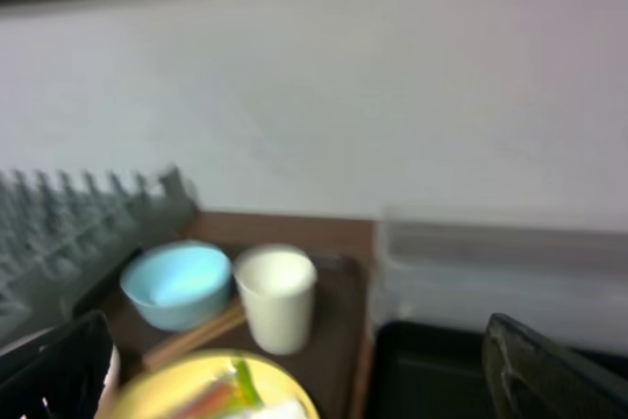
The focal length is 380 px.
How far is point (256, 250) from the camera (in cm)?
57.0
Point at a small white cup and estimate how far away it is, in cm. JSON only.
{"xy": [273, 269], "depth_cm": 39.8}
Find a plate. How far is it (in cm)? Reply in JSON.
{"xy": [162, 390], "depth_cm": 34.1}
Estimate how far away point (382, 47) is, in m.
0.53
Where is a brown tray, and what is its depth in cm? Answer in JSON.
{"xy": [322, 366], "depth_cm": 36.4}
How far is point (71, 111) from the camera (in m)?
0.69
